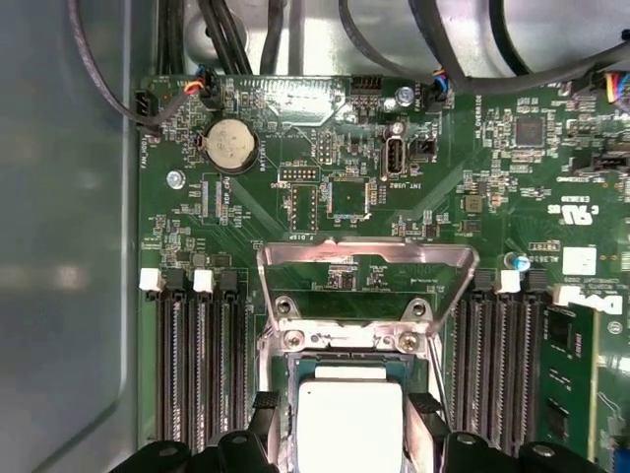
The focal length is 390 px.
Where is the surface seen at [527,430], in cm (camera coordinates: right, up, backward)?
(8.7, -7.7, -15.8)

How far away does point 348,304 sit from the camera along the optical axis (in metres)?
0.163

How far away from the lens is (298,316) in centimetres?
16.1

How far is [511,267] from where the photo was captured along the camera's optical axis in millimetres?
158

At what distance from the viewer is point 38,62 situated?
0.359 feet

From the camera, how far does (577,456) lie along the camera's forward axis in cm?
9.2

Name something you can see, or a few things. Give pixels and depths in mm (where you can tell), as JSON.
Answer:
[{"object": "round silver coin battery", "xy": [231, 147], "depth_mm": 156}, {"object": "small white sticker", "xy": [580, 260], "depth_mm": 160}, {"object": "green circuit board", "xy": [472, 177], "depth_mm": 160}, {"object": "cpu cover", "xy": [366, 251]}]

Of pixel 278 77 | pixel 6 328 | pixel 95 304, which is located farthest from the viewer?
pixel 278 77

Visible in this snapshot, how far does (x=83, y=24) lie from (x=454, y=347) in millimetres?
178

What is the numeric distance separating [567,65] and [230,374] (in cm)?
18.3

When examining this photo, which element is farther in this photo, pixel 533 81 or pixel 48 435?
pixel 533 81

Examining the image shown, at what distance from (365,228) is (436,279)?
3.6cm

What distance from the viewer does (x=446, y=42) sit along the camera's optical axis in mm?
120

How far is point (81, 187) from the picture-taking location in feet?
0.427

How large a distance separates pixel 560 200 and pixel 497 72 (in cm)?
6.2

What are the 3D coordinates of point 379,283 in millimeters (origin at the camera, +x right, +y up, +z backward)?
(27, -17, -162)

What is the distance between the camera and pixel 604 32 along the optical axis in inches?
6.73

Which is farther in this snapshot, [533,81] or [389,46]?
[389,46]
